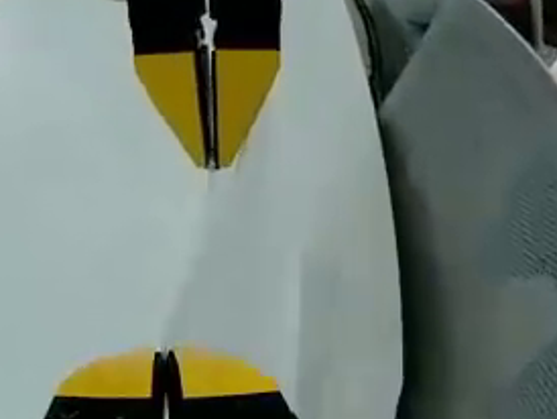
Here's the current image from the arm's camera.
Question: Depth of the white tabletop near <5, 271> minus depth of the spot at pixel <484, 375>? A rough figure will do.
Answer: Approximately 5 inches

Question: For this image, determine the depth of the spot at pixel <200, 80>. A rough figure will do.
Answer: Approximately 5 inches

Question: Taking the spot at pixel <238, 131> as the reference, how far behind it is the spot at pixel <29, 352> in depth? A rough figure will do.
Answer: Approximately 9 inches

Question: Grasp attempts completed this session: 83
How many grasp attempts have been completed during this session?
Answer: 83 grasp attempts

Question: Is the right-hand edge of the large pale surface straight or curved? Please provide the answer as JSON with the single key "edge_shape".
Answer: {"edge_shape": "curved"}

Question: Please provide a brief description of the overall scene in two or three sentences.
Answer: A largely empty, pale surface fills most of the view, with black and yellow gripper parts entering from the top and the bottom. To the right, beyond the edge of the surface, there is grey material with some textured patches.

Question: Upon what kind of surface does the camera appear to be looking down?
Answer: The camera appears to be looking down upon a smooth, white tabletop.

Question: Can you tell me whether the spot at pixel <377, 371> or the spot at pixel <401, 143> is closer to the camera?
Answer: The spot at pixel <377, 371>

